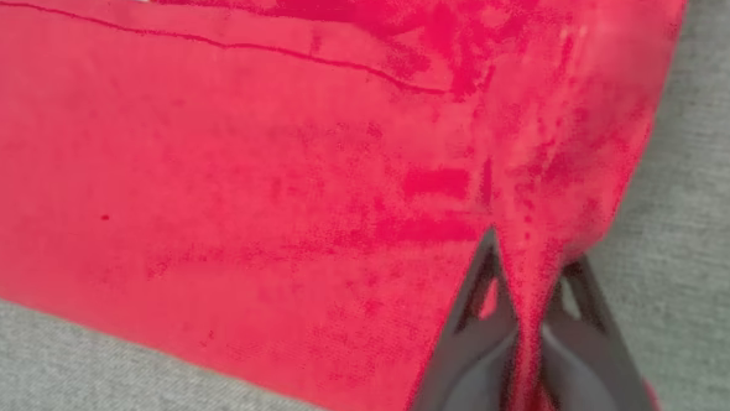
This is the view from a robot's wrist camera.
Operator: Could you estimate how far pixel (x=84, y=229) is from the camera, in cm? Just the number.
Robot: 18
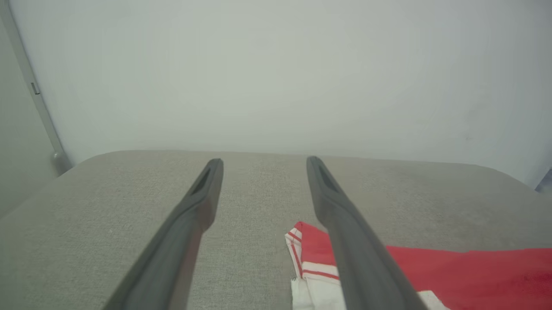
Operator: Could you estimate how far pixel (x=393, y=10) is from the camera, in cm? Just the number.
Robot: 56
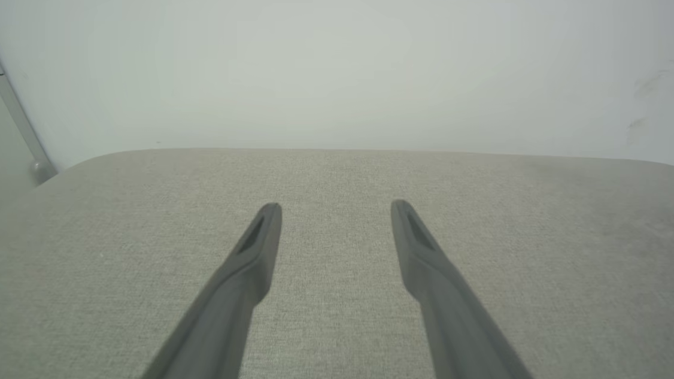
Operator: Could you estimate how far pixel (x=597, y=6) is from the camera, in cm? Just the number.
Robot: 53
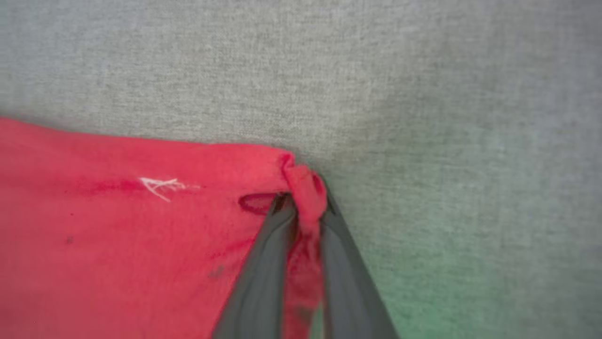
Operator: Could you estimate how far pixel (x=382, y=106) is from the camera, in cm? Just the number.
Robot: 8
